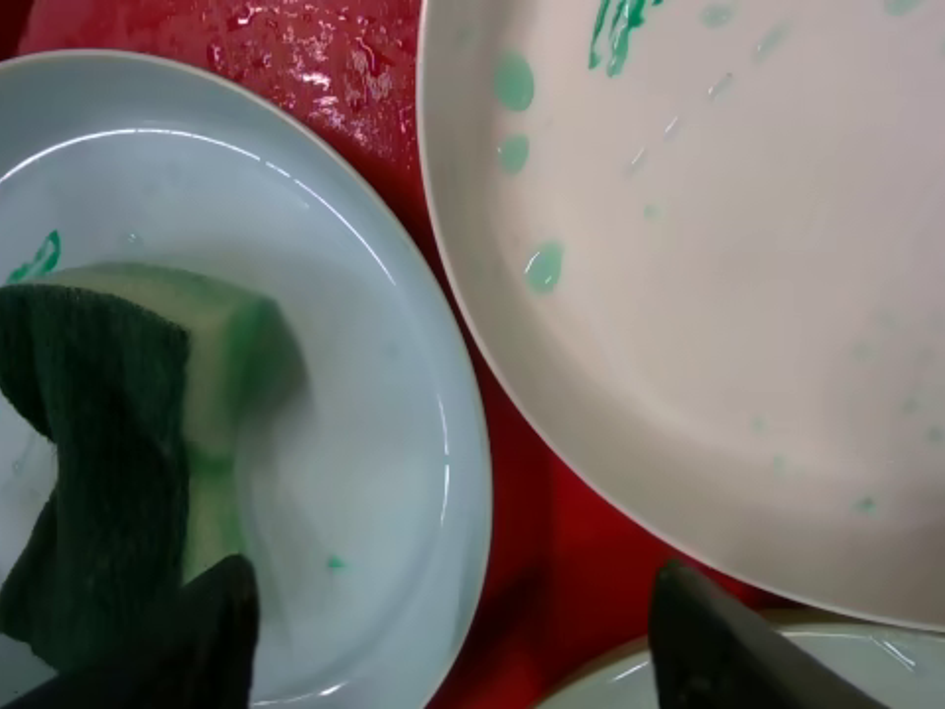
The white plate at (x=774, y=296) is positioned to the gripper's right.
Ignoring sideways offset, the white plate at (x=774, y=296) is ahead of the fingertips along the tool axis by 5.3 cm.
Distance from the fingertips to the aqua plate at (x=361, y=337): 7.2 cm.
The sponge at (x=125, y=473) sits 8.7 cm from the gripper's fingertips.
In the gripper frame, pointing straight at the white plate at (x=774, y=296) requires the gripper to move up.
